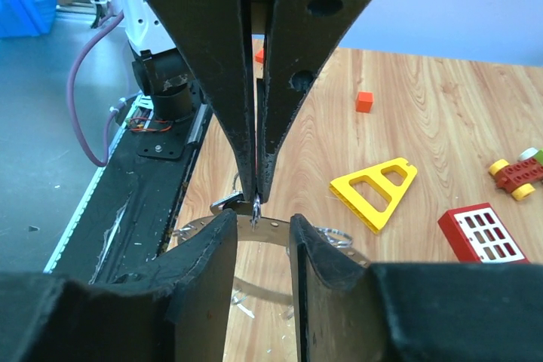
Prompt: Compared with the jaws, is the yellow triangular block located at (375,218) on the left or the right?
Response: right

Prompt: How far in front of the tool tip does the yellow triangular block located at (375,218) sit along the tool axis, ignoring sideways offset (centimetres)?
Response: 15.7 centimetres

